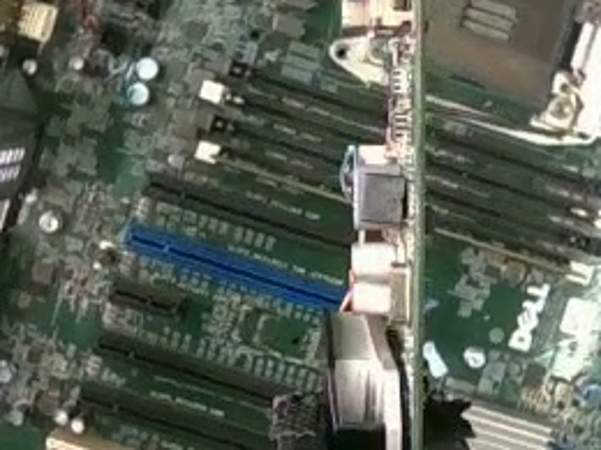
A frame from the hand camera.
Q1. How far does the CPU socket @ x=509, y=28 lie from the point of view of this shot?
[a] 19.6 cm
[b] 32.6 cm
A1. b

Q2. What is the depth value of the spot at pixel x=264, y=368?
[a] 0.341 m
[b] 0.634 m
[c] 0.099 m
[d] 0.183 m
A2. a

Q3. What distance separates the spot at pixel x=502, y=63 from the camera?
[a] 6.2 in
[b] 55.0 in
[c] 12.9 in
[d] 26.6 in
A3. c

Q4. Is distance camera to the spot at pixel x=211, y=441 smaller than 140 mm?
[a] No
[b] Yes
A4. a

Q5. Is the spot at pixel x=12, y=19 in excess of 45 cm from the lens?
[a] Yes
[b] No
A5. b

